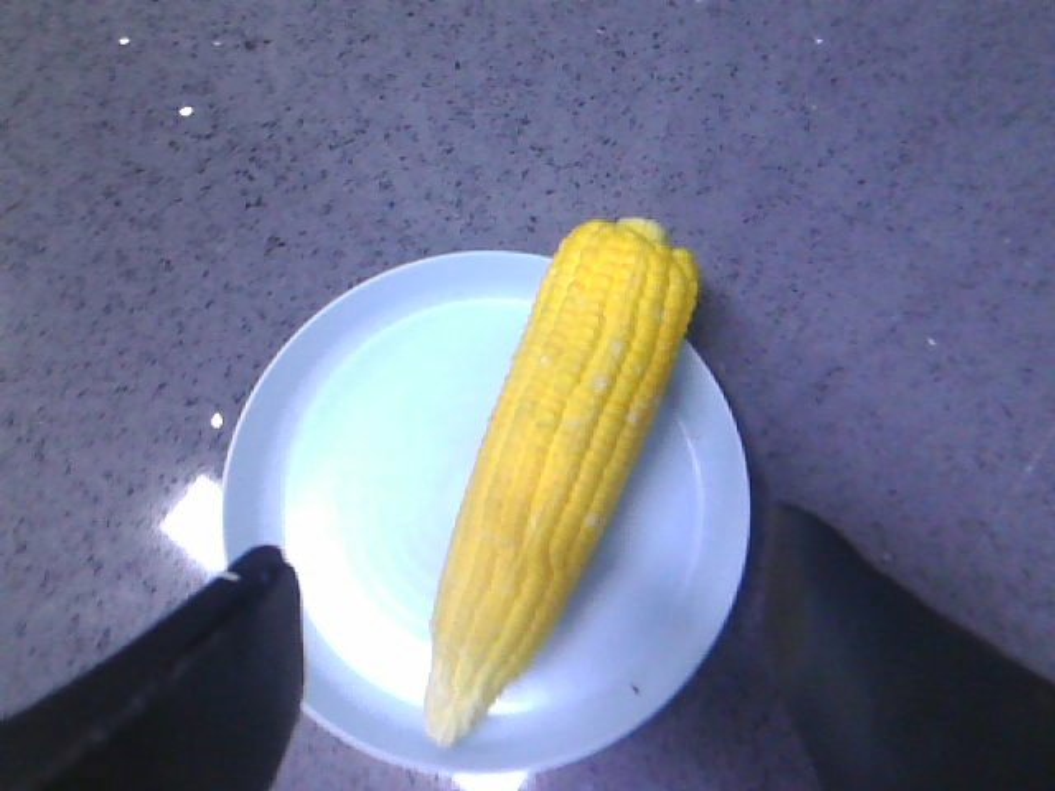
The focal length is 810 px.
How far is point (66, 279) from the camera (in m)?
0.332
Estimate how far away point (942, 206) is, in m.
0.325
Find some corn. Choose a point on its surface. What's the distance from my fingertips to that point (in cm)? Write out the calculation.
Where the fingertips would meet: pixel (543, 599), depth ≈ 11.7 cm
Corn: pixel (595, 358), depth ≈ 25.1 cm
Forward = object depth − fingertip depth = 25.1 − 11.7 = 13.4 cm
Right of the fingertips ≈ 2.0 cm
Down from the fingertips ≈ -3.7 cm
Distance = √(forward² + right² + down²) = √(13.4² + 2.0² + (-3.7)²) = 14.0 cm
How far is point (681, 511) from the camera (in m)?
0.293
